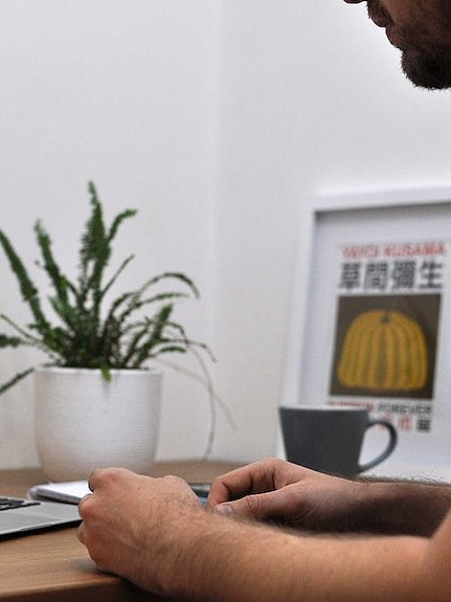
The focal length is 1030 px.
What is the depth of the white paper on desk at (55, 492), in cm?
120.4
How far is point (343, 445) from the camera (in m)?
1.357
